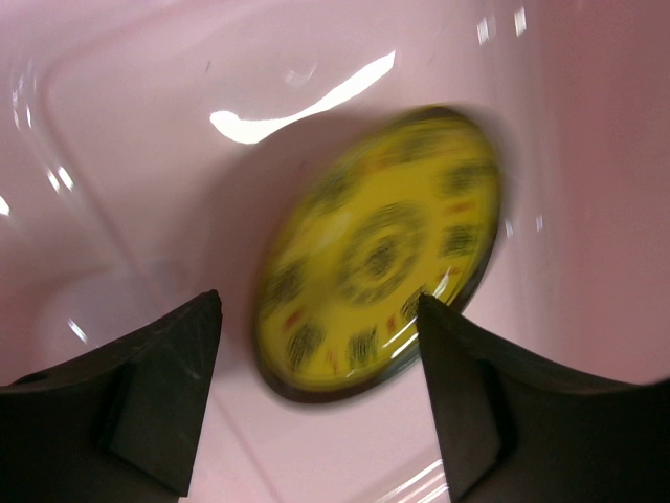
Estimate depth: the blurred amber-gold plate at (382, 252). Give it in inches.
It's 7.2 inches away.
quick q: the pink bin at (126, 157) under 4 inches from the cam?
no
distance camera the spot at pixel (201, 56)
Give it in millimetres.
The depth is 152 millimetres.
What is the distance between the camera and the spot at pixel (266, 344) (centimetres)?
Approximately 17.7 centimetres.
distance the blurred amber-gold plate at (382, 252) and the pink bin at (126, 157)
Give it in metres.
It's about 0.109 metres.
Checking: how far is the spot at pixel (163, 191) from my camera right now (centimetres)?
16.1 centimetres.
